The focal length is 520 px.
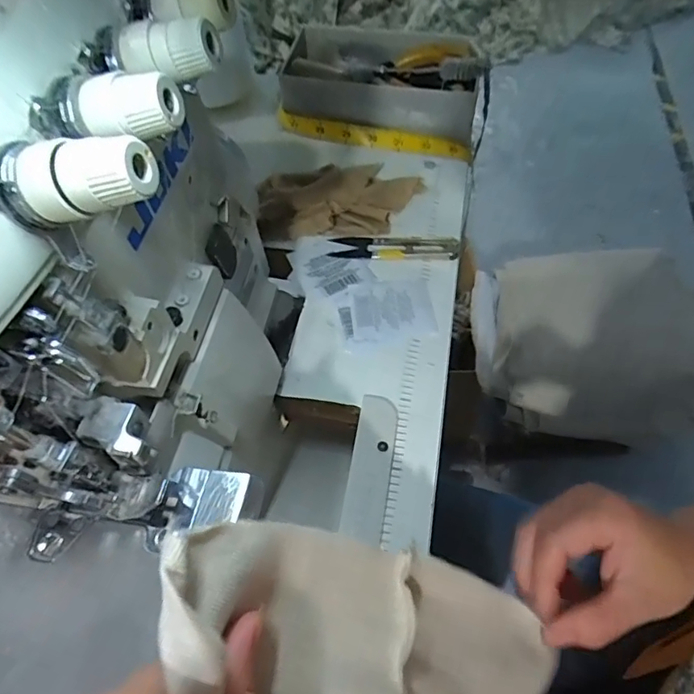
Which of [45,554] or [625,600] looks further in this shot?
[625,600]

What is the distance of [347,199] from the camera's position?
1.441 ft

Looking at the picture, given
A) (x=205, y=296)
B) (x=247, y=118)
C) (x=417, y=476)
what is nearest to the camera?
(x=205, y=296)

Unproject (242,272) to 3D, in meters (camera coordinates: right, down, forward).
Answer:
(-0.069, -0.048, 0.349)

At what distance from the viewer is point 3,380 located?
0.165m

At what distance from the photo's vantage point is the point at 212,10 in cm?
21.0

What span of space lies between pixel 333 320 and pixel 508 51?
7.292 feet

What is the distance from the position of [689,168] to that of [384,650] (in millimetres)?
2072

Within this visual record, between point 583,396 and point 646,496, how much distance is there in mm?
469

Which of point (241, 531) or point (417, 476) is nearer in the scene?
point (241, 531)

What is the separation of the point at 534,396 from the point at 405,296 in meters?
0.511

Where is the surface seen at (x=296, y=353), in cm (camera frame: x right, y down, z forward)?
(-3.5, 0.5, 36.6)

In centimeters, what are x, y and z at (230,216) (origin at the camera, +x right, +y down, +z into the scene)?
(-6.8, -7.5, 30.9)

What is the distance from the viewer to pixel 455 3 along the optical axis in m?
2.124

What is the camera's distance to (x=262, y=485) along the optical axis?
0.389m

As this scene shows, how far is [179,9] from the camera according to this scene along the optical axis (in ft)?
0.689

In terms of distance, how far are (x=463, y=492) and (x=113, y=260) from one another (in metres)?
0.377

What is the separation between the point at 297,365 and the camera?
0.360m

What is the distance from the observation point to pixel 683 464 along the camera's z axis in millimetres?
1108

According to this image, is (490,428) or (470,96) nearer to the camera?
(470,96)

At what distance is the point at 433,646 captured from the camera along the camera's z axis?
0.237 meters

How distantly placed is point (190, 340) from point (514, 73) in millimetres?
2103

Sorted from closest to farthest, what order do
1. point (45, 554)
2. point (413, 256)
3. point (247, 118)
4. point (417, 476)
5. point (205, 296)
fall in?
point (45, 554) < point (205, 296) < point (417, 476) < point (413, 256) < point (247, 118)
